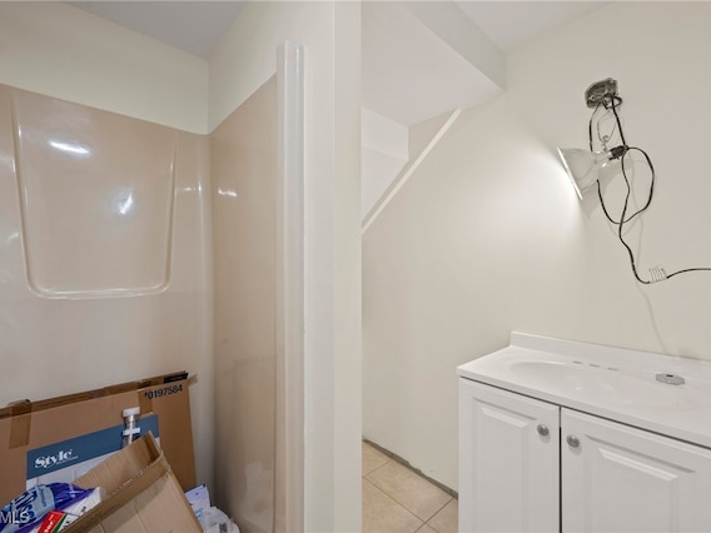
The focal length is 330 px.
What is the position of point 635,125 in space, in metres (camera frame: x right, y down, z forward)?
(1.15, -0.58, 1.40)

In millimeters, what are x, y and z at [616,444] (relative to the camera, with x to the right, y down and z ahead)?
(796, 545, 1036)

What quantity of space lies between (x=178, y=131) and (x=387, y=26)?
104 centimetres

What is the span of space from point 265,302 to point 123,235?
2.56ft

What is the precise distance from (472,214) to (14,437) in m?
2.16

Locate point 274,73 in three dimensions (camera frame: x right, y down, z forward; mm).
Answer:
(-276, -656, 1105)

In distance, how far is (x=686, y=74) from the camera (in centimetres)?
129

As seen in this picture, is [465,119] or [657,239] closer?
[657,239]

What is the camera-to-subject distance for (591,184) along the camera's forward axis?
1487 mm

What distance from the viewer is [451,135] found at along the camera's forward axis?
194 cm

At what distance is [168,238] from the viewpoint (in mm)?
1499

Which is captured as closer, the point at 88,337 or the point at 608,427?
the point at 608,427

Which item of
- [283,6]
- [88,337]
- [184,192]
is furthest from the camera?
[184,192]

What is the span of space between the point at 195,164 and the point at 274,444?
4.29 feet

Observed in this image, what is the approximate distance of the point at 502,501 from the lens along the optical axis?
1287 millimetres

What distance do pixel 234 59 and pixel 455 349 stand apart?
185 centimetres

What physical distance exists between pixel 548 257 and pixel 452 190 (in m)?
0.63

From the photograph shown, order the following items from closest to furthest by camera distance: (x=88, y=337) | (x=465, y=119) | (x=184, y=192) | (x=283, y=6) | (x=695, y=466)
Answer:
(x=695, y=466) < (x=283, y=6) < (x=88, y=337) < (x=184, y=192) < (x=465, y=119)

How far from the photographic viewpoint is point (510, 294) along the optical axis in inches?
68.6

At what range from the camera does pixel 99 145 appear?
133 cm

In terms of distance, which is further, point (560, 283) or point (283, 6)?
point (560, 283)

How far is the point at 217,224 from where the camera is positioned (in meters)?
1.52

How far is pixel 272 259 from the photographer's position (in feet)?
3.56
